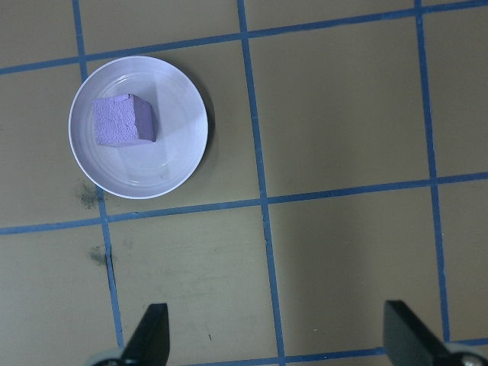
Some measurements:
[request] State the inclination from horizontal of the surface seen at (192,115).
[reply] About 24°.
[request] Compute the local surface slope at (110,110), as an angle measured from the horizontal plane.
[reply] About 2°.
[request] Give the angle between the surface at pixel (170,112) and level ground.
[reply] About 3°.
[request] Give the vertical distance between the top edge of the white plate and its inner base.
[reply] About 2 centimeters.
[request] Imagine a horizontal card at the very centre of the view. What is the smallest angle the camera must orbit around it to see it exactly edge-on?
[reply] About 85°.
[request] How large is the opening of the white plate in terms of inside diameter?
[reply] About 19 centimeters.
